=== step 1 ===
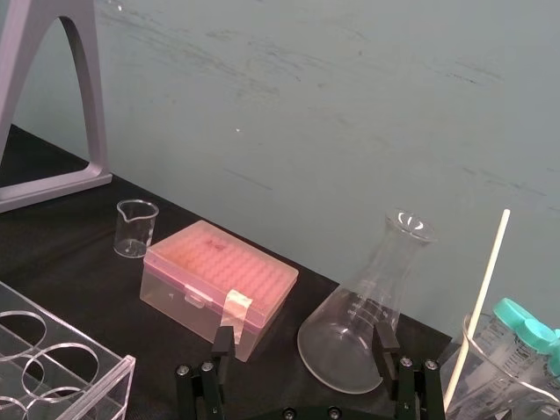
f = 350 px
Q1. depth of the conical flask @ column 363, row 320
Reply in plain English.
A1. The depth is 27.8 centimetres.

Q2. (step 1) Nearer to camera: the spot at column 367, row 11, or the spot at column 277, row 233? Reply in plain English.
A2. Pretty sure it's the spot at column 367, row 11.

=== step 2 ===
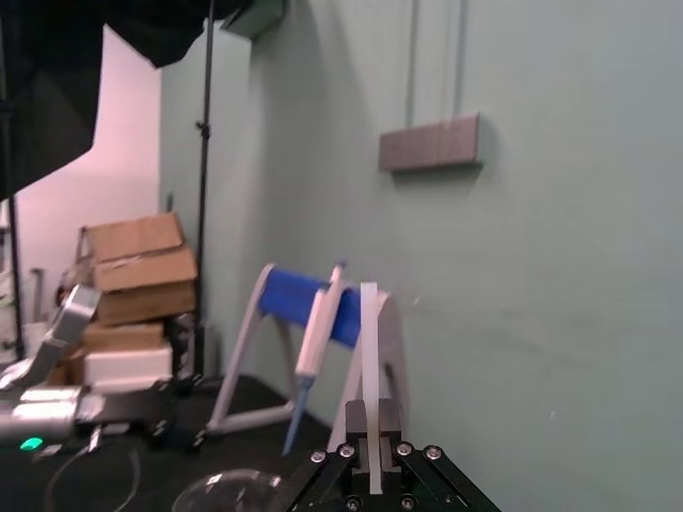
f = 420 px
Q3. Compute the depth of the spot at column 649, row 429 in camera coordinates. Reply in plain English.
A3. I'd say 59.0 centimetres.

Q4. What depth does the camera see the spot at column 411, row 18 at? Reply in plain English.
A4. Approximately 93.7 centimetres.

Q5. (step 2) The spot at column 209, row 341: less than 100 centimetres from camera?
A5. nope

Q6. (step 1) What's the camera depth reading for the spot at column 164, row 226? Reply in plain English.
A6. The spot at column 164, row 226 sits about 42.2 centimetres away.

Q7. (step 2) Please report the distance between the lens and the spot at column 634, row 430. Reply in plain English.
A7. Its depth is about 60.4 centimetres.

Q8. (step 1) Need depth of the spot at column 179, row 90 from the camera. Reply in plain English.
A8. Around 71.3 centimetres.

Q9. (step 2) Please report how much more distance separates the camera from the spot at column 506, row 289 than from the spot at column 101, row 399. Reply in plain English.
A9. Approximately 30.6 centimetres.

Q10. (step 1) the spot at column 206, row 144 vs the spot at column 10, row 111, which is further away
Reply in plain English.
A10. The spot at column 206, row 144 lies farther out.

